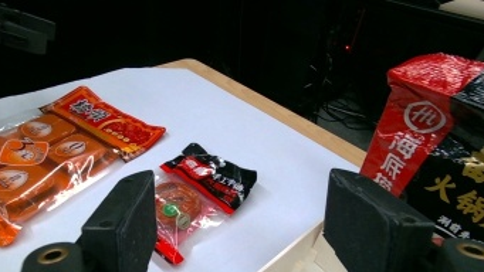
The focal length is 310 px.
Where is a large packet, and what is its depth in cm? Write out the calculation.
Pixel: (442, 155)
Edge pixels: (435, 228), (456, 57)
Apparent size = √((456 - 435)² + (228 - 57)²) = 172 px
Physical size ≈ 11.9 cm
Distance from the camera = focal length · physical size / apparent size = 310 · 11.9 / 172 = 21.4 cm
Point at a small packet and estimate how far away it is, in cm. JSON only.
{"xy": [203, 184], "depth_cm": 37.4}
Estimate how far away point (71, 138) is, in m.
0.414
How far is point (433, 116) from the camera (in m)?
0.218
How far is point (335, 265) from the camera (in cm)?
29.5
